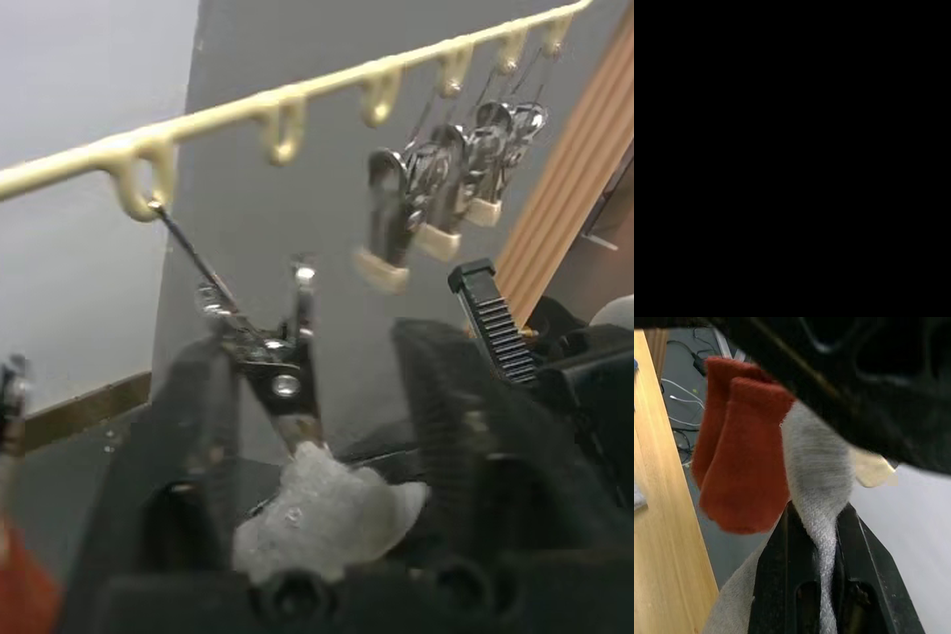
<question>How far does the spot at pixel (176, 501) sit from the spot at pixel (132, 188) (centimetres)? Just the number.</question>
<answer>8.4</answer>
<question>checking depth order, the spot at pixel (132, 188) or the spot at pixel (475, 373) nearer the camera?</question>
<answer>spot at pixel (475, 373)</answer>
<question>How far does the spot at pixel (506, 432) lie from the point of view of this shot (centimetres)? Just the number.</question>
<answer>7.3</answer>
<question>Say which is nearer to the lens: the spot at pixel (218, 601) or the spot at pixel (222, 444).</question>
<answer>spot at pixel (218, 601)</answer>
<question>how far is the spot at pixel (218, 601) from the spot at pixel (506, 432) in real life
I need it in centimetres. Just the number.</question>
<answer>4.4</answer>
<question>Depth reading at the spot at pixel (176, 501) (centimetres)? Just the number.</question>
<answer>6.5</answer>
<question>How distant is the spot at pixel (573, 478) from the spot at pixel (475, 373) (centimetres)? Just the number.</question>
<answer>2.1</answer>
